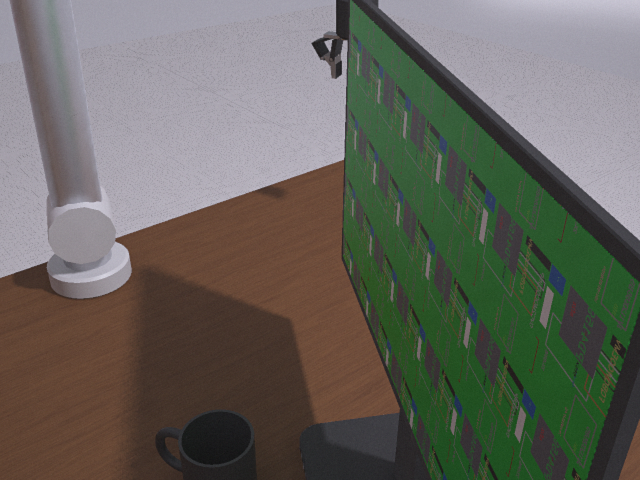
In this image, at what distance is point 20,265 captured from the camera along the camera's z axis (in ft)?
8.50

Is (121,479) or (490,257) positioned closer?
(490,257)

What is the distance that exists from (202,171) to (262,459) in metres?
2.68

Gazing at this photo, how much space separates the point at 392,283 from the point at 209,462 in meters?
0.29

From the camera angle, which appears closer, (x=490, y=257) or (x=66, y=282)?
(x=490, y=257)

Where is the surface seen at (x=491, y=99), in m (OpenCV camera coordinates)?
(1.057, -0.866, 4.202)

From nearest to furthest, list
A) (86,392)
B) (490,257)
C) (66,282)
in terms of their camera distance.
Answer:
(490,257)
(86,392)
(66,282)

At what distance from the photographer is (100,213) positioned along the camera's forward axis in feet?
3.05

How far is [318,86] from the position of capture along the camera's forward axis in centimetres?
438.6

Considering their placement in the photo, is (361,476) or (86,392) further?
(86,392)

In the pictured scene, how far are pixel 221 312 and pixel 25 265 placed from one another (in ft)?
6.25

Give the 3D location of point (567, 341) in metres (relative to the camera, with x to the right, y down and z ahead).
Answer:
(0.114, 0.047, 0.313)

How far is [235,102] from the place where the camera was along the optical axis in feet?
13.53

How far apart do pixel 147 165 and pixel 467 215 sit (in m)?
3.10

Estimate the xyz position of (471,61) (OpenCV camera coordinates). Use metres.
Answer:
(1.084, -1.277, 4.877)

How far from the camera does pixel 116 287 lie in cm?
99.4

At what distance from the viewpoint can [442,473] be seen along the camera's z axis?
514mm

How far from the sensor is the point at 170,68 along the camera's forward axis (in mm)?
4685

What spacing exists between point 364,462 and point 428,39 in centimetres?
505.6

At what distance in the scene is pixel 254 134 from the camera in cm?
370.0

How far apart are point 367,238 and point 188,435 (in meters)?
0.26

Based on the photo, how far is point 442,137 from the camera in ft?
1.48

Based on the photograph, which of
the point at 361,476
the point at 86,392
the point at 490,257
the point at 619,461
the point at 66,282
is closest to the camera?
the point at 619,461
